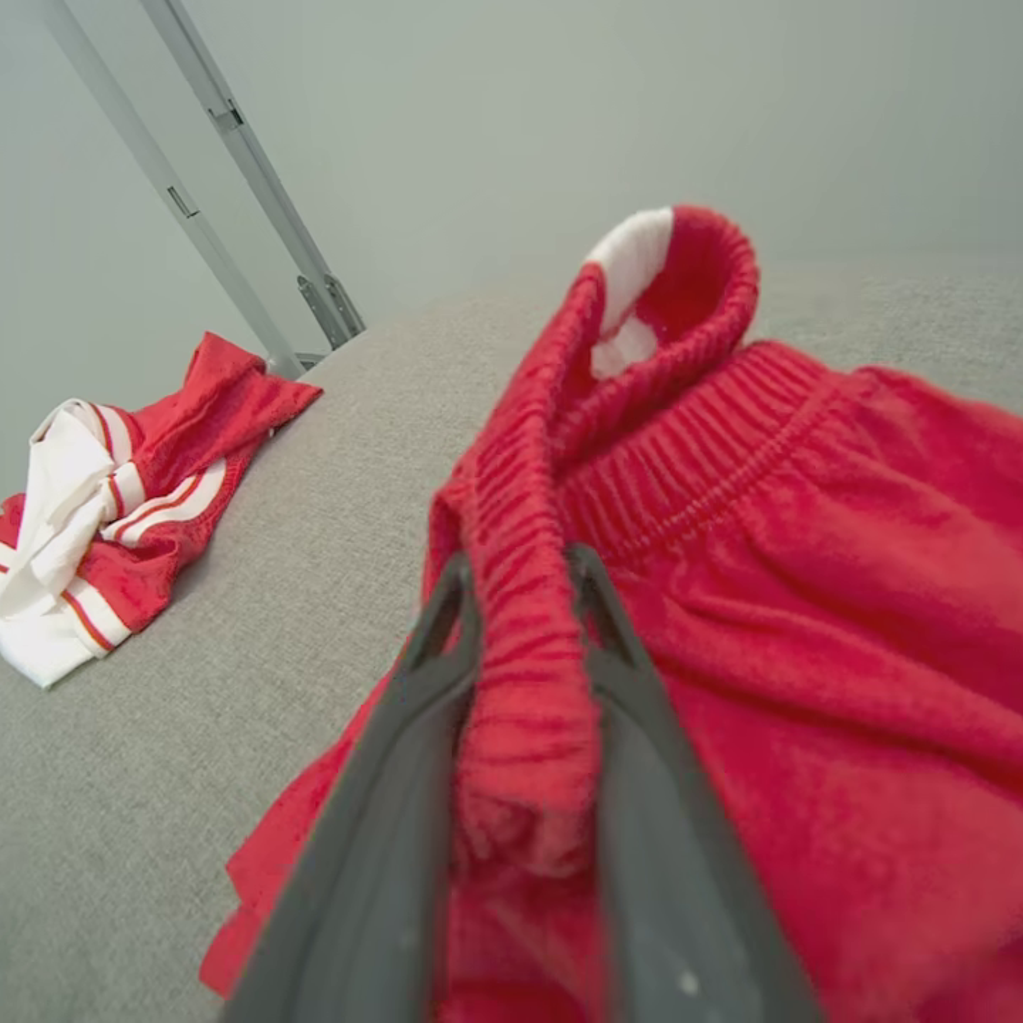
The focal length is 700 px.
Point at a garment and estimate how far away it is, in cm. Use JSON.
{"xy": [95, 601], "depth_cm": 31.5}
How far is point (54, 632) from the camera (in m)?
0.319
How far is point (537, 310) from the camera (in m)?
0.389
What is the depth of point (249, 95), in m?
0.940
